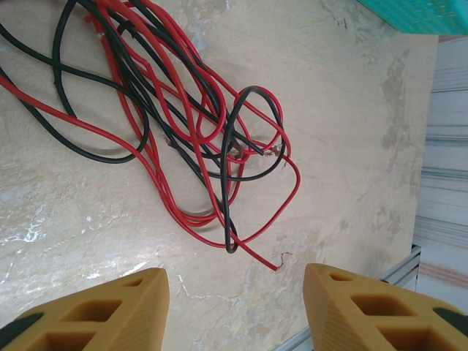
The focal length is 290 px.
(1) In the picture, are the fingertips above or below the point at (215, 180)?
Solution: Below
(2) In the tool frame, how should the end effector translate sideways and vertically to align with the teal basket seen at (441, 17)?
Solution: Right 23.2cm, up 9.0cm
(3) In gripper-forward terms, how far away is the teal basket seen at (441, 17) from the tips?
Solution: ~29.2cm
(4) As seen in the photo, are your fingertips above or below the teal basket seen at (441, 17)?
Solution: Below
